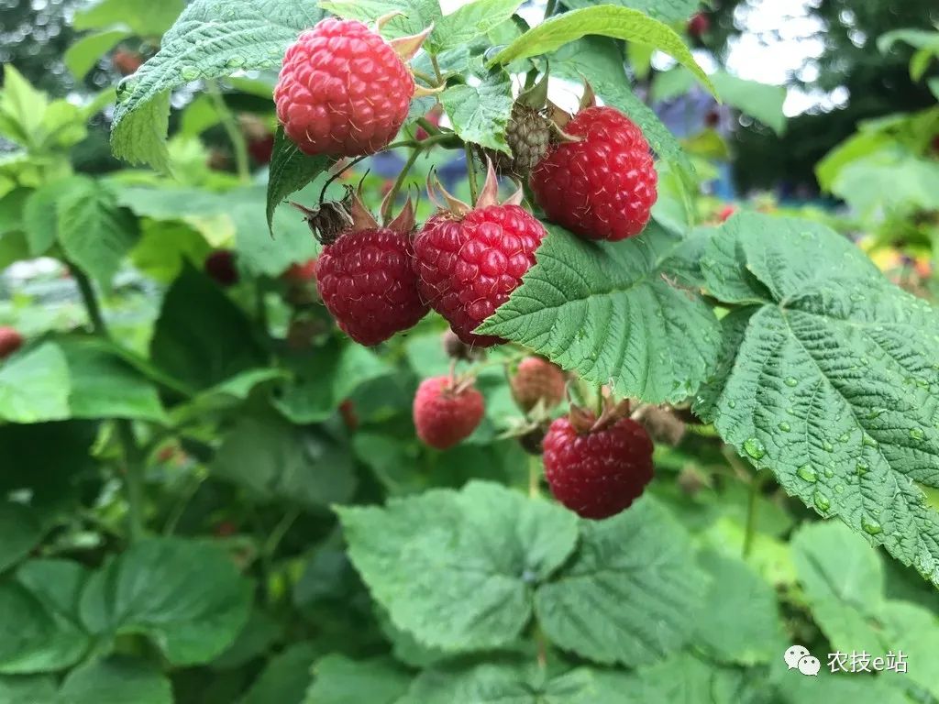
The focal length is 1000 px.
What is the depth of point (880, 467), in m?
0.150
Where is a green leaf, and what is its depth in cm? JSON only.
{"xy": [614, 314], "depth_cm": 16.1}
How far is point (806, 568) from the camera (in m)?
0.284
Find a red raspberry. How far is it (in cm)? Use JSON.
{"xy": [342, 90], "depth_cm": 13.5}
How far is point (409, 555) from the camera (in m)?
0.243
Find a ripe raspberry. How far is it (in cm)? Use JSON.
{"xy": [474, 260], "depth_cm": 14.5}
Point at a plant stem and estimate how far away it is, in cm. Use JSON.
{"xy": [121, 423], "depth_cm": 31.0}
